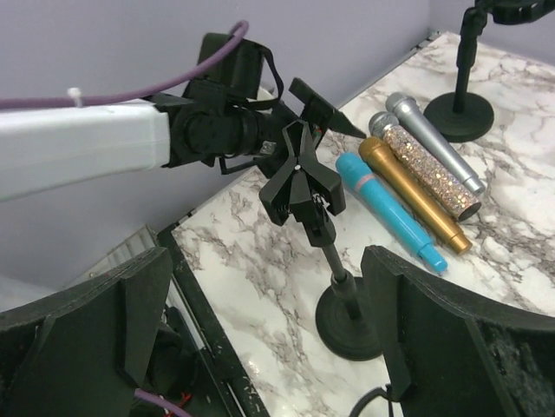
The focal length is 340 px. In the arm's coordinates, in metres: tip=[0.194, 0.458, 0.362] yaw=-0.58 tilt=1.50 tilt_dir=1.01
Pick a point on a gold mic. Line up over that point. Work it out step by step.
Gold mic: at (375, 151)
Spot straight below the gripper: (355, 384)
Gap right in the image ≈ 0.081 m
Gap up in the image ≈ 0.321 m
Image right, in the arm's axes = (cos(yaw), sin(yaw)) = (cos(-0.58), sin(-0.58)) = (0.836, -0.548)
Image up, in the arm's axes = (-sin(yaw), cos(yaw)) = (0.548, 0.836)
Move = gap right · image right + gap up · image up = 0.081 · (0.836, -0.548) + 0.321 · (0.548, 0.836) = (0.244, 0.224) m
New position = tip + move = (0.194, 0.458) + (0.244, 0.224) = (0.438, 0.682) m
Distance to move = √(0.244² + 0.224²) = 0.331 m
Lined up to begin with (within 0.02 m)? 0.331 ≥ 0.02, so no
